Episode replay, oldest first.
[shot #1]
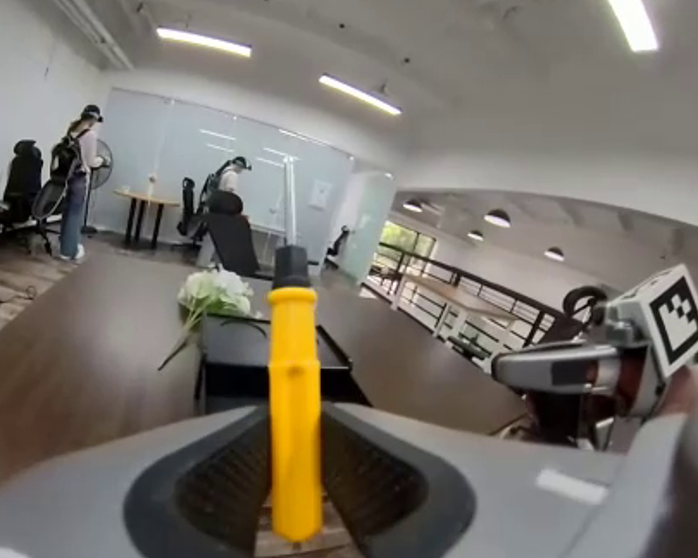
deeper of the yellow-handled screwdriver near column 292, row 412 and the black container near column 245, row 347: The black container.
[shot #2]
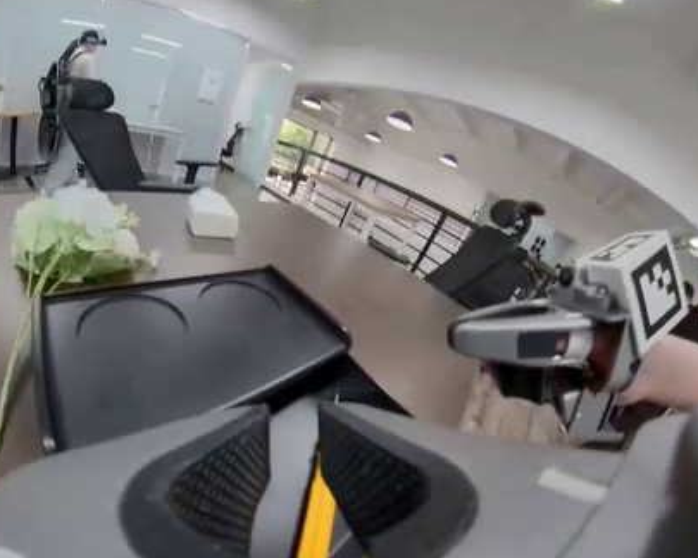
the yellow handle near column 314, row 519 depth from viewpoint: 142 mm.
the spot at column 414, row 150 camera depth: 4220 mm.
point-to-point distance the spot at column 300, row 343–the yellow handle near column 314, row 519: 140 mm.
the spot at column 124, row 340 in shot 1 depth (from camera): 340 mm.
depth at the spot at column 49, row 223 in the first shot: 1819 mm.
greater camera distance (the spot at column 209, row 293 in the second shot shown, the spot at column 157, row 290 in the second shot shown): The spot at column 209, row 293 in the second shot shown.
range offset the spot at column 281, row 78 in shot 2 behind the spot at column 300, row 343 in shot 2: 3310 mm.
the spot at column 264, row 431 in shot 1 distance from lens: 91 mm.
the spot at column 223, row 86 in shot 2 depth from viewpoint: 2924 mm.
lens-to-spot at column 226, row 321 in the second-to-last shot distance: 418 mm.
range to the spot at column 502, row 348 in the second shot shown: 186 mm.
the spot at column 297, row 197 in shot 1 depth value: 4108 mm.
